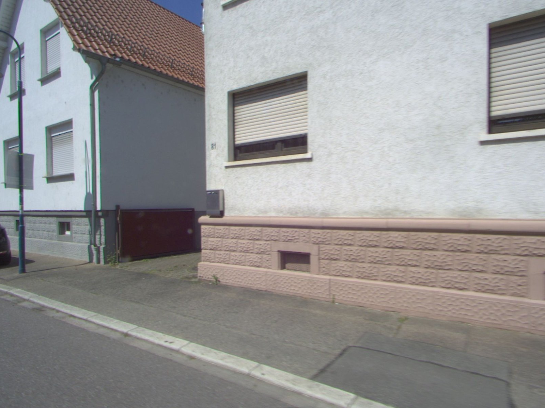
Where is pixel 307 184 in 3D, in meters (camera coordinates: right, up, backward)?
(0.57, 0.31, -5.40)

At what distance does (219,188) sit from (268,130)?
148 centimetres

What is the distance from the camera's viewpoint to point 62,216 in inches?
410

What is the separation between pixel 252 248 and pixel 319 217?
1.43 meters

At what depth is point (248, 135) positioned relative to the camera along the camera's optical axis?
629 cm

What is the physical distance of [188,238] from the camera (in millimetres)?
10791

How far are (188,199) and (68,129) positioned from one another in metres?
3.90

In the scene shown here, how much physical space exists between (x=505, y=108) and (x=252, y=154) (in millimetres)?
3990

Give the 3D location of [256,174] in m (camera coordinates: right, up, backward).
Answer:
(-0.27, 0.50, -6.00)

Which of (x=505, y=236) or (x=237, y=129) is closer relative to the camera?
(x=505, y=236)

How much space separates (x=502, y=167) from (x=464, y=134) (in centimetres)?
59

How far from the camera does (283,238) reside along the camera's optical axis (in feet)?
18.4

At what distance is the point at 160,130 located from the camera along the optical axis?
10226 millimetres

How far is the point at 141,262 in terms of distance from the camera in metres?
9.12

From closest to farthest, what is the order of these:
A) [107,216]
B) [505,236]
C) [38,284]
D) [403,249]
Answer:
[505,236] → [403,249] → [38,284] → [107,216]

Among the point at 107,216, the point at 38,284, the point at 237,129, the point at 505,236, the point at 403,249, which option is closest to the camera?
the point at 505,236

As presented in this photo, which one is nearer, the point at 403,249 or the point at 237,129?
the point at 403,249

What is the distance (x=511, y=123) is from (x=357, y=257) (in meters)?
2.54

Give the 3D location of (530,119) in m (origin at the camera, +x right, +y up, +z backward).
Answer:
(3.22, 1.01, -4.00)

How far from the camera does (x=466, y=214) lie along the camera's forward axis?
4.02 meters

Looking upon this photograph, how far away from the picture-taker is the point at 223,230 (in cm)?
640

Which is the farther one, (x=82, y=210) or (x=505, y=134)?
(x=82, y=210)

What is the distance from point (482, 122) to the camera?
12.9ft
